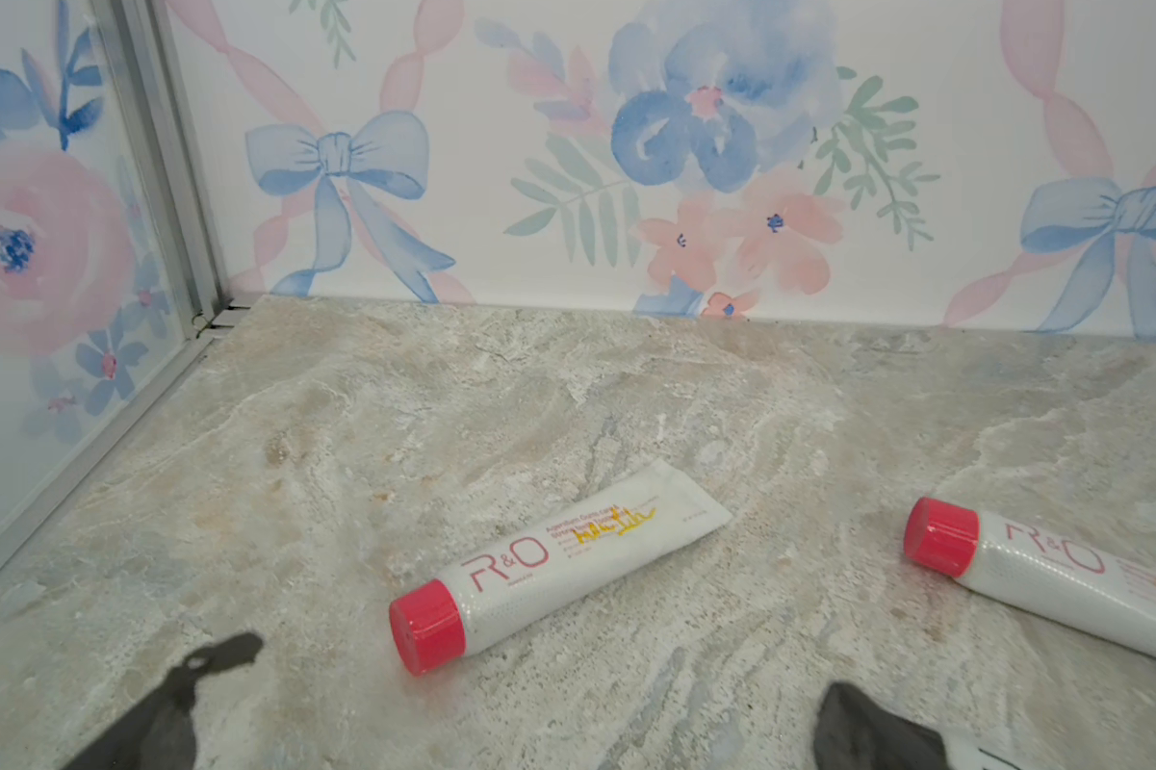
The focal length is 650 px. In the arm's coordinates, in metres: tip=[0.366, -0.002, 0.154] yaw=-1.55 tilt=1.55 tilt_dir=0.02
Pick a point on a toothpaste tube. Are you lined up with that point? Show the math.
Toothpaste tube: pixel (652, 514)
Spot straight below the gripper: below the picture
Offset right in the picture ≈ 0.062 m
Offset up in the picture ≈ 0.160 m
Picture right, in the arm's axes = (cos(yaw), sin(yaw)) = (cos(-1.55), sin(-1.55)) = (0.021, -1.000)
Picture up, in the arm's axes = (-sin(yaw), cos(yaw)) = (1.000, 0.021)
Move = offset right × picture right + offset up × picture up = 0.062 × (0.021, -1.000) + 0.160 × (1.000, 0.021) = (0.161, -0.059) m
Target = tip + move = (0.366, -0.002) + (0.161, -0.059) = (0.527, -0.061) m
Length of the move = √(0.161² + (-0.059)²) = 0.171 m
Lined up (within 0.02 m)? 0.171 ≥ 0.02, so no
